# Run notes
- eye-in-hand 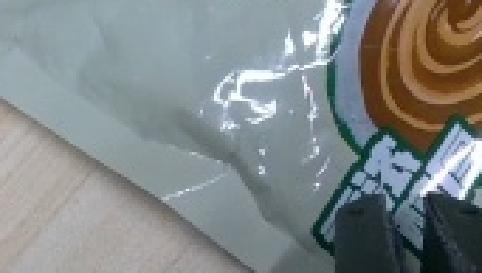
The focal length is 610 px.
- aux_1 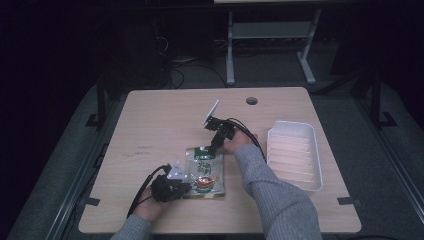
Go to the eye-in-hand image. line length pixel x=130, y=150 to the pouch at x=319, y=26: 4.6 cm
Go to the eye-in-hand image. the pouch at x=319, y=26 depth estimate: 12.0 cm
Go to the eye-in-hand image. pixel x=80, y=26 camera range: 14.1 cm
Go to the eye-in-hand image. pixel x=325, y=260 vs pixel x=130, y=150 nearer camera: pixel x=325, y=260
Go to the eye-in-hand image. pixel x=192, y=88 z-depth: 12.5 cm
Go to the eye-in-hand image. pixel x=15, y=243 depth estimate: 12.6 cm
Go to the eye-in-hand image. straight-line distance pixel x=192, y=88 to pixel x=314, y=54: 2.5 cm
